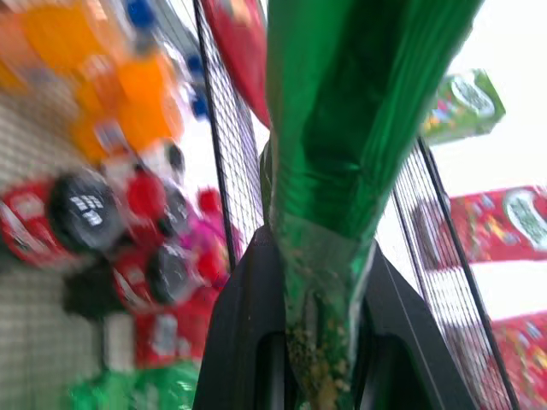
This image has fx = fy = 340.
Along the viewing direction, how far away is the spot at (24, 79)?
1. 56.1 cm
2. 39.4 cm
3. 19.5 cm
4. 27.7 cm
4
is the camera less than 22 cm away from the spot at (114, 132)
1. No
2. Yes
1
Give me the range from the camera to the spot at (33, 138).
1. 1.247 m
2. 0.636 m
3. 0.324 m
3
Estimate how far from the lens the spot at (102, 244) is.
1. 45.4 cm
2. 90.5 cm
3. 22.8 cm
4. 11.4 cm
3
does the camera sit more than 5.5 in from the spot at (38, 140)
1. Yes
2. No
1
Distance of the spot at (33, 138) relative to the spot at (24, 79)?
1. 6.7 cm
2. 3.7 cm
1
